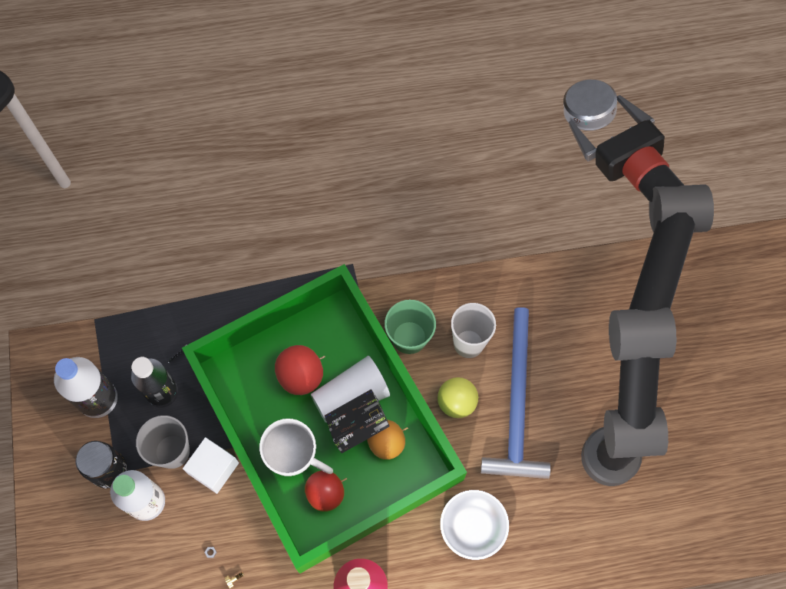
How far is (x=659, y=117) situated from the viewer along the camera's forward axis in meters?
2.733

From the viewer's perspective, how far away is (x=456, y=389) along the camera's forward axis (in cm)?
169.1

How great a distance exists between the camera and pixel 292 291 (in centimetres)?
173.8

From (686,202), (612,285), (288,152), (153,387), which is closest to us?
(686,202)

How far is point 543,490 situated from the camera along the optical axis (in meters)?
1.703

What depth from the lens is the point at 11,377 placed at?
1763 mm

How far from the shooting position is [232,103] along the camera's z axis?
2.741 m

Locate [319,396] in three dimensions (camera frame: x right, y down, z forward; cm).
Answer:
(-11.8, 16.4, 168.6)

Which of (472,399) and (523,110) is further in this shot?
(523,110)

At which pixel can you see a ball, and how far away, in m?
(457, 397), 1.687 m

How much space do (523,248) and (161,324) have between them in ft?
3.599

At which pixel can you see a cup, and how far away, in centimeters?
[472, 329], 178.3 centimeters

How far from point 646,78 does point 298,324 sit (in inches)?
56.13

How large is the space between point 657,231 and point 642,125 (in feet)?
0.635

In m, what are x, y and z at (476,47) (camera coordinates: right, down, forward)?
(0.222, -0.660, 2.803)

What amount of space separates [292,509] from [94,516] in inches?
12.55

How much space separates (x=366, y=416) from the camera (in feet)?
5.355

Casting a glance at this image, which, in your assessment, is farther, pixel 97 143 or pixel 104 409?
pixel 97 143

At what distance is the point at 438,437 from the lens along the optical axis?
1655 mm
